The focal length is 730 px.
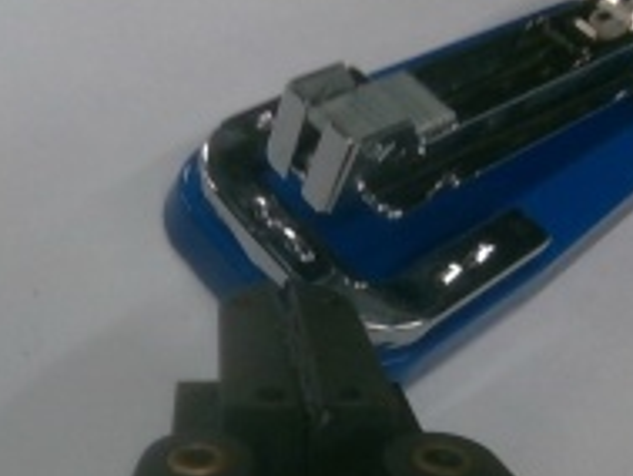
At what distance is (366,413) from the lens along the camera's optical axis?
7.4cm

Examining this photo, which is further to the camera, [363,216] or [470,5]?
[470,5]

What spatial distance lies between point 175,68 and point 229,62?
1.3 centimetres

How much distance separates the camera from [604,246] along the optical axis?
163mm

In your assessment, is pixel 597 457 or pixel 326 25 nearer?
pixel 597 457

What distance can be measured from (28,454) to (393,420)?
0.062 metres

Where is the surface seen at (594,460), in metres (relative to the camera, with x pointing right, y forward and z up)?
(0.047, 0.130, -0.039)

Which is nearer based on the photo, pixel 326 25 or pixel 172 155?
pixel 172 155

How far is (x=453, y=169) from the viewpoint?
12.7cm

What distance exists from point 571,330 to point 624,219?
0.037 m

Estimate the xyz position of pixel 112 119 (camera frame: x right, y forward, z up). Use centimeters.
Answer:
(-4.4, 15.3, 2.5)

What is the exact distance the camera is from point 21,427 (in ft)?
0.352

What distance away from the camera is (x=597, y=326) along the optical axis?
149 mm

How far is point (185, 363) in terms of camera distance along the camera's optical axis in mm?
122

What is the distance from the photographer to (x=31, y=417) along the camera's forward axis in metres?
0.109

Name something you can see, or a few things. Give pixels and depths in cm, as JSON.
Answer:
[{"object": "stapler", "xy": [450, 199], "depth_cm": 13.6}]

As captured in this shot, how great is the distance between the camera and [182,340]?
0.124 metres

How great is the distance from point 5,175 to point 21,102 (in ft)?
0.069
